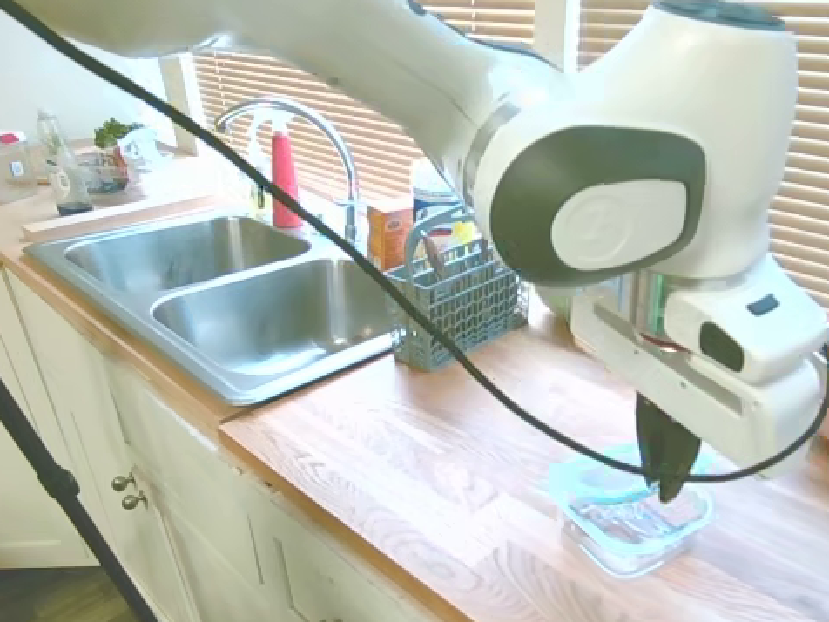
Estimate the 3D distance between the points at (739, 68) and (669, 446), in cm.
27.1
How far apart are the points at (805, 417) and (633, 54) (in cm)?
22.3
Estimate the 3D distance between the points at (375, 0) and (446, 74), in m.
0.06
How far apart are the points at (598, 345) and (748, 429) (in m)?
0.14
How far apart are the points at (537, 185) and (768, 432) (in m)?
0.20
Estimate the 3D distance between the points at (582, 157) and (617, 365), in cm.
22.6
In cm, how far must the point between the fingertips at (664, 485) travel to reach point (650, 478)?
1.6
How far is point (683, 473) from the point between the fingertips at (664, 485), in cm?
2.8
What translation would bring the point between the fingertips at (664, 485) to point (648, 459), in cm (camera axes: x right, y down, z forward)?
-1.6, -2.3, -1.5
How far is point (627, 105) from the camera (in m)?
0.32
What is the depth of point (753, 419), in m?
0.41
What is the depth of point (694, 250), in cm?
37.5
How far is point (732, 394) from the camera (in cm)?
42.0
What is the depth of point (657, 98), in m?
0.32
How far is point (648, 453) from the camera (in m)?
0.54
